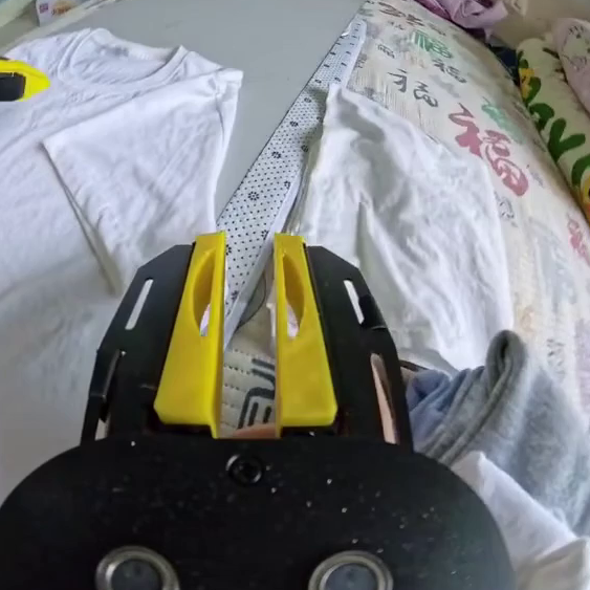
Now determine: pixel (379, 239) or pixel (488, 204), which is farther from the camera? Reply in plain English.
Pixel (488, 204), I'd say.

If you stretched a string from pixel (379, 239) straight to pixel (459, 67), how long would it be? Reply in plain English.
It comes to 83.2cm.

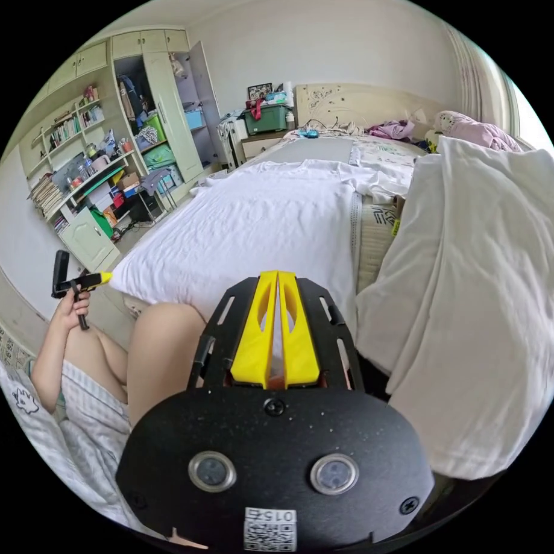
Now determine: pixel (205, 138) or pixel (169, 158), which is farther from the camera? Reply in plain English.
Pixel (205, 138), I'd say.

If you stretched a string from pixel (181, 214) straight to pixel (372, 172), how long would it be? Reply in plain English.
It comes to 67.5cm.

